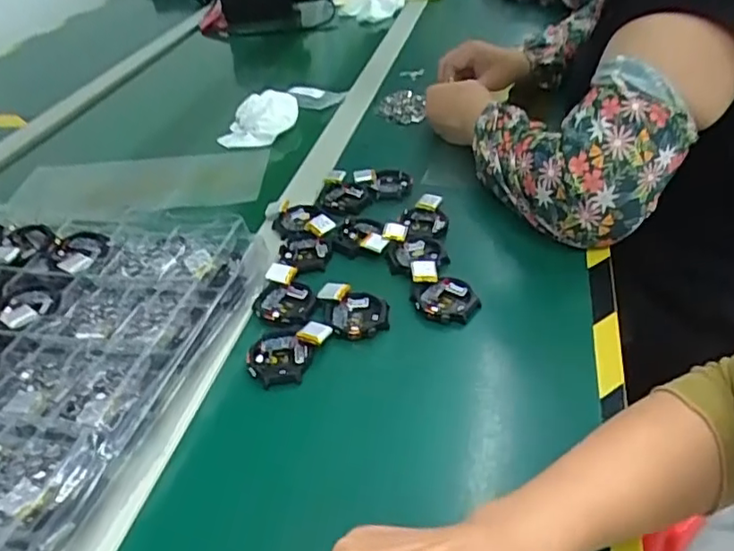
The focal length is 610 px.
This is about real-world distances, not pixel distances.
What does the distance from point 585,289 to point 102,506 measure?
0.447m

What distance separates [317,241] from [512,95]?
0.365 m

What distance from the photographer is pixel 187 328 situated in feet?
1.576

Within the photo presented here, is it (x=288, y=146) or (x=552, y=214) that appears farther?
(x=288, y=146)

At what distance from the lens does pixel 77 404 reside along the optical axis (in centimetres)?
41.2

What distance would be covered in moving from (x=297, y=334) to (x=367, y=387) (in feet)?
0.229

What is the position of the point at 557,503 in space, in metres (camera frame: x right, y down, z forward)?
(0.095, 0.113, 0.300)

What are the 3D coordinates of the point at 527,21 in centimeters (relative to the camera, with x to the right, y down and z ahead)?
(24.9, -39.3, 93.9)

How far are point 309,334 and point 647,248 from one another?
381mm

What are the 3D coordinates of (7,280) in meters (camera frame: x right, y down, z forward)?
(-0.305, 0.004, 0.530)

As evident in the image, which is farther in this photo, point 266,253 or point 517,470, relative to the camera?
point 266,253

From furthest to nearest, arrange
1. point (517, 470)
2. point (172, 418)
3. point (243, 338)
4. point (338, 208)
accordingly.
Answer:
point (338, 208), point (243, 338), point (172, 418), point (517, 470)

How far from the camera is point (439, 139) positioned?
73.2cm

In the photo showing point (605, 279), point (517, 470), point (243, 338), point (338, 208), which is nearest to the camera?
point (517, 470)

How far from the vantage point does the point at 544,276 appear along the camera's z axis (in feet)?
1.950

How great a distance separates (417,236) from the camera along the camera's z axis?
0.581 meters

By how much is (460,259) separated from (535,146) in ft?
0.427

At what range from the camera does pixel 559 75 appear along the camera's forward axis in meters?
0.760

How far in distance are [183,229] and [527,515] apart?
0.389m

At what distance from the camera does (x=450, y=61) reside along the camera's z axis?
2.374 ft

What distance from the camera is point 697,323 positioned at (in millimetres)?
729

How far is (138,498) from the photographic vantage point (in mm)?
398

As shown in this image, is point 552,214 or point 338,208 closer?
point 552,214
